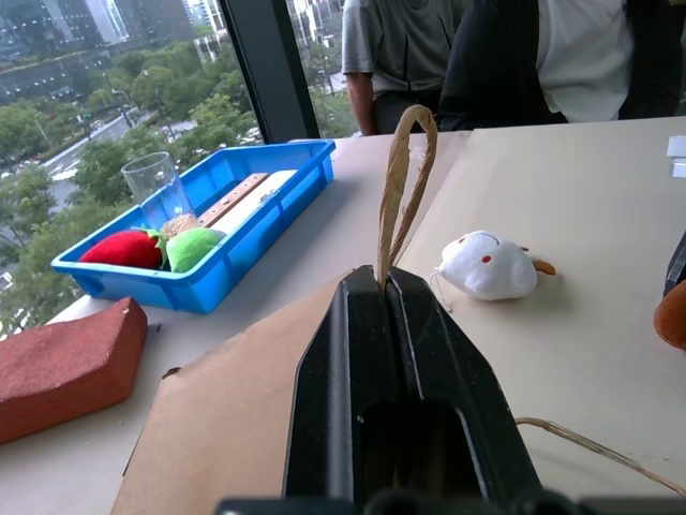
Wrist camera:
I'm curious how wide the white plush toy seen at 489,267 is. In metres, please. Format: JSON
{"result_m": 0.053}
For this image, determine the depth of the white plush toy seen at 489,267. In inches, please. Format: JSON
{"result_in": 13.4}
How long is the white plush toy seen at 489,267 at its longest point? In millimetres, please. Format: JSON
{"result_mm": 78}
